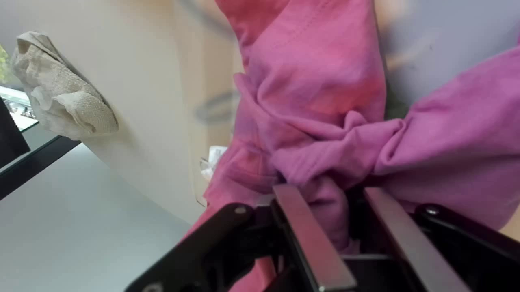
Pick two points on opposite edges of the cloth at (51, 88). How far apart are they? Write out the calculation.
Real size ≈ 20.7 cm
Edges: (16, 49), (95, 136)
Size in the image = sqrt((95 - 16)^2 + (136 - 49)^2) = 118 px
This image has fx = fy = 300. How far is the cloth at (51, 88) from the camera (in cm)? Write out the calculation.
Distance = focal length * real size / size in the image = 300 * 20.7 / 118 = 52.6 cm
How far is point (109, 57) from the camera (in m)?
0.47
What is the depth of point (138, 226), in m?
1.08
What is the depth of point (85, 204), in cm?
115.3
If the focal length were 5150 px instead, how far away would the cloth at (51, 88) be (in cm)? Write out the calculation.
Distance = focal length * real size / size in the image = 5150 * 20.7 / 118 = 903.4 cm
